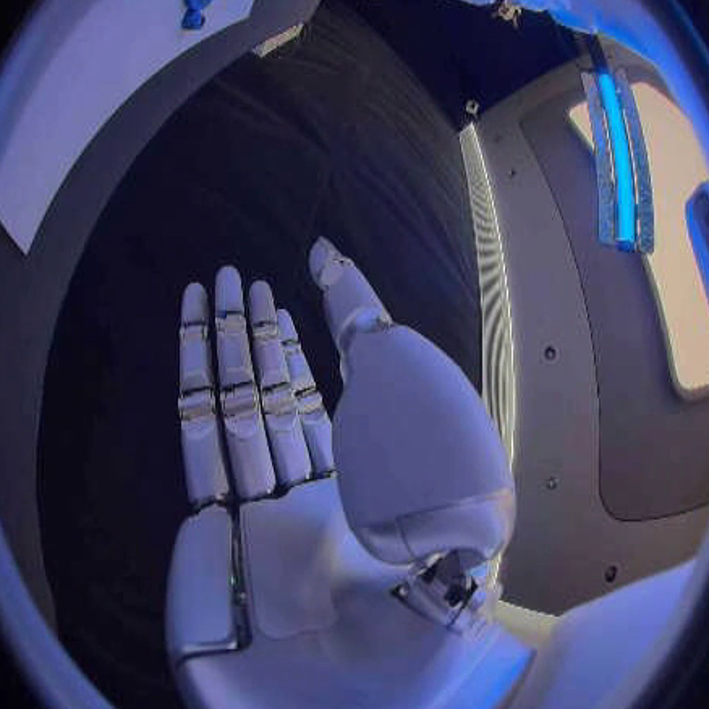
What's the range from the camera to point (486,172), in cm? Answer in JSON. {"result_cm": 173.1}
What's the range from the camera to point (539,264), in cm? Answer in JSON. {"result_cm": 118.8}
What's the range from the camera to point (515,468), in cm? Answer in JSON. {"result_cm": 107.2}
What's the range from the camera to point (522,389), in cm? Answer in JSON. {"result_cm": 116.5}
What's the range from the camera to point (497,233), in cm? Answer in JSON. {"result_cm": 153.3}
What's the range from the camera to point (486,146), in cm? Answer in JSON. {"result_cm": 176.4}
